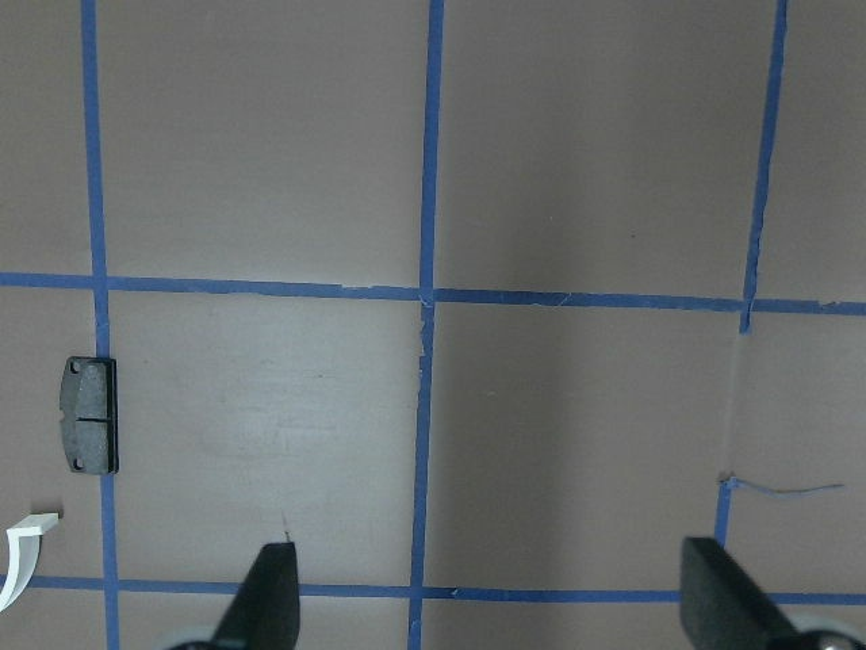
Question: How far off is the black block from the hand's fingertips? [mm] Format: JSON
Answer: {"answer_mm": 413}

